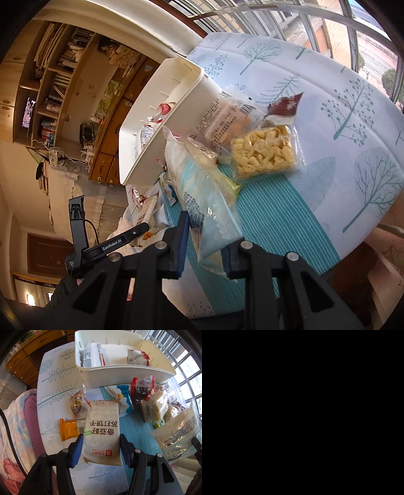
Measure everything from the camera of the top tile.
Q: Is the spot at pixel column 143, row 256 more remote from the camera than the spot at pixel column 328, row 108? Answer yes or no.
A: no
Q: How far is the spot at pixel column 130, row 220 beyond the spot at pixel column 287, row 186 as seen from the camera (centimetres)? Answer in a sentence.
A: The camera's distance to the spot at pixel column 130, row 220 is greater than its distance to the spot at pixel column 287, row 186 by 51.8 cm.
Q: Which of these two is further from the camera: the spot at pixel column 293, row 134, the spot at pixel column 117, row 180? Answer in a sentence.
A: Of the two, the spot at pixel column 293, row 134 and the spot at pixel column 117, row 180, the farther is the spot at pixel column 117, row 180.
